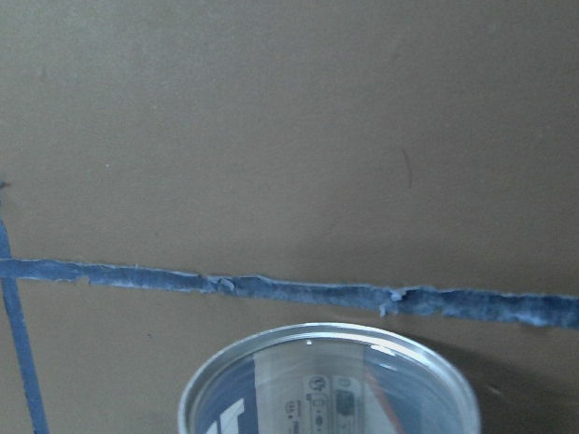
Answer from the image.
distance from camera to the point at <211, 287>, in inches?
around 6.4in
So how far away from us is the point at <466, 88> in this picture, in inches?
around 4.8in
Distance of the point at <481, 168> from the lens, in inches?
around 4.9in
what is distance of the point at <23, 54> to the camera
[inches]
around 6.6in
